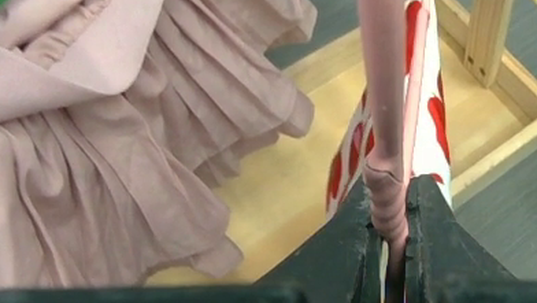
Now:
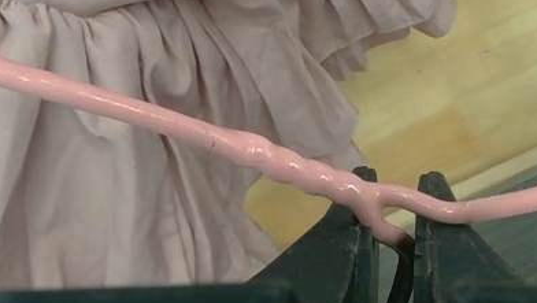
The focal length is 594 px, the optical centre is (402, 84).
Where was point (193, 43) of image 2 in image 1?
[64, 151]
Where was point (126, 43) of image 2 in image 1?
[3, 152]
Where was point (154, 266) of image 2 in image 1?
out of view
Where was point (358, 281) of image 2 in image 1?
on the gripper
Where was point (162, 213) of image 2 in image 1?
out of view
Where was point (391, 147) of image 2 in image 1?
[265, 247]
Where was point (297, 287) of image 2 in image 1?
on the gripper
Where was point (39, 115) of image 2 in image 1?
out of view
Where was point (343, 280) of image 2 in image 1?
on the gripper
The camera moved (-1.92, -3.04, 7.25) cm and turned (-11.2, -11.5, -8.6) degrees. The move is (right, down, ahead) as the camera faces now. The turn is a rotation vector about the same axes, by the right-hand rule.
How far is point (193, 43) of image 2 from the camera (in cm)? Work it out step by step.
In image 1: (64, 151)
Lens distortion: small
Without the rotation = (64, 151) rotated by (11.2, 11.5, 8.6) degrees = (209, -5)
Parallax in y = -5 - 43 = -48 px
Pixels from centre = -5 - 84 = -89 px
Depth = (focal length * move down - pixels from centre * move ahead) / parallax = (594 * (-3.04) - (-89) * 7.25) / (-48) = (-1805.76 - (-645.25)) / (-48) = -1160.51 / (-48) = 24.2 cm
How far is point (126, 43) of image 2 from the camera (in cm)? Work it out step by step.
In image 1: (3, 152)
Lens distortion: small
Without the rotation = (3, 152) rotated by (11.2, 11.5, 8.6) degrees = (159, -12)
Parallax in y = -12 - 43 = -55 px
Pixels from centre = -12 - 84 = -96 px
Depth = (focal length * move down - pixels from centre * move ahead) / parallax = (594 * (-3.04) - (-96) * 7.25) / (-55) = (-1805.76 - (-696)) / (-55) = -1109.76 / (-55) = 20.2 cm
